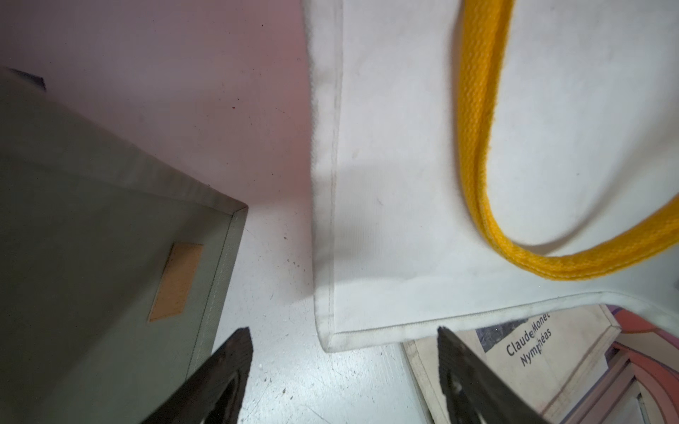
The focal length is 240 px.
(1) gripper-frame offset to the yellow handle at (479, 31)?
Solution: Right by 1.7 inches, then up by 4.0 inches, then forward by 1.1 inches
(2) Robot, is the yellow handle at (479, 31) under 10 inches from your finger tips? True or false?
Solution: True
